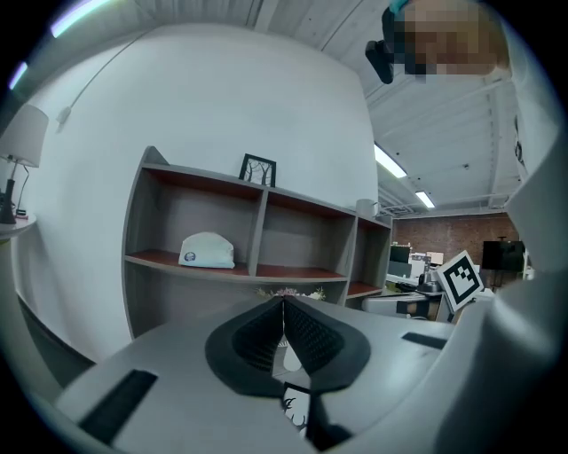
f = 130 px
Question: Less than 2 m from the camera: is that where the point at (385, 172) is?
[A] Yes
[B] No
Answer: B

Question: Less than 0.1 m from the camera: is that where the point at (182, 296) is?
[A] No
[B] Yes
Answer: A

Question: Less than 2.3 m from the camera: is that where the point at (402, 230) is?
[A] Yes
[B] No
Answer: B

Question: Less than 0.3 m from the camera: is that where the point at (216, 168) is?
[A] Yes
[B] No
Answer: B

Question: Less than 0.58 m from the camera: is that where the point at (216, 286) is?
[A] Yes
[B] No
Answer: A

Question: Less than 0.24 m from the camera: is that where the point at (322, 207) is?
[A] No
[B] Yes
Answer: A

